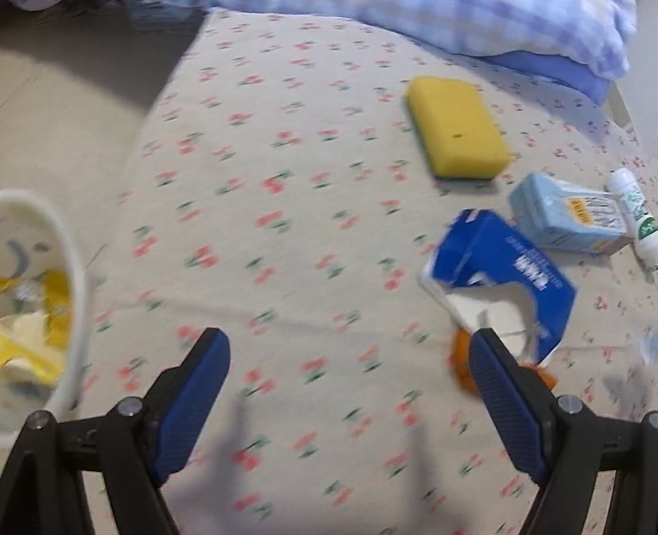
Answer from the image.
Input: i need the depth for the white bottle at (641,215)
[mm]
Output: about 253 millimeters
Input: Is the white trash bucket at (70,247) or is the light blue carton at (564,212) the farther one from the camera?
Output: the light blue carton
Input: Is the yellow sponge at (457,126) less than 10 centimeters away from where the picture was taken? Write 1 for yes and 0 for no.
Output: 0
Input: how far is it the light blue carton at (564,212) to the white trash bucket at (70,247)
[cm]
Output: about 33.7 centimeters
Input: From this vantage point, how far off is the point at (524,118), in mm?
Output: about 298 millimeters
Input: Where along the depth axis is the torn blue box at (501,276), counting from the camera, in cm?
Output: about 19.8 centimeters
